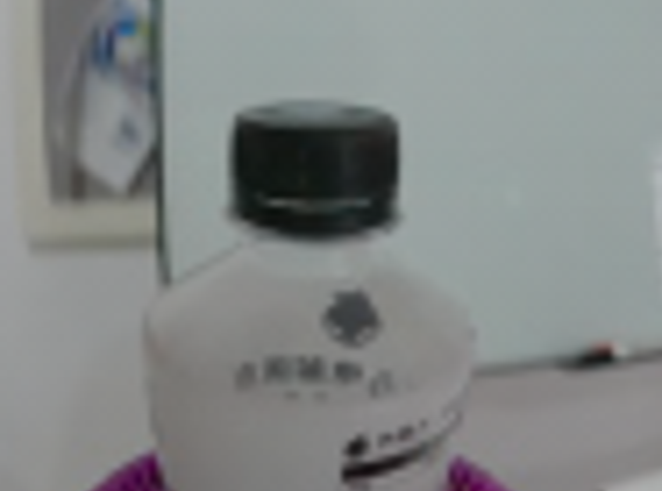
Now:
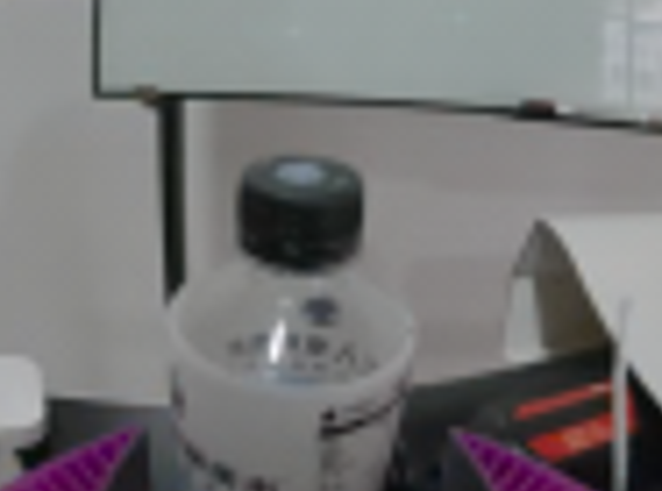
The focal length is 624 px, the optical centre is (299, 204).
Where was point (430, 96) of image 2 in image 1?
[493, 358]
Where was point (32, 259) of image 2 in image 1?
out of view
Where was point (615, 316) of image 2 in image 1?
out of view
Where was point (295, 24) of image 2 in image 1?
hidden
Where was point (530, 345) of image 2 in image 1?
out of view
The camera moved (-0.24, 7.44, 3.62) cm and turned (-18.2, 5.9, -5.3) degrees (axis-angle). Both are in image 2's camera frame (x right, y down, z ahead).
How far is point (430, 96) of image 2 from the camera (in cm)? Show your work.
In image 1: (493, 358)
Lens distortion: too large to triangulate
Depth by eye: about 55.7 cm
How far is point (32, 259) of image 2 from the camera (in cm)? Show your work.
In image 1: out of view, so can't triangulate
Depth by eye: about 109.7 cm
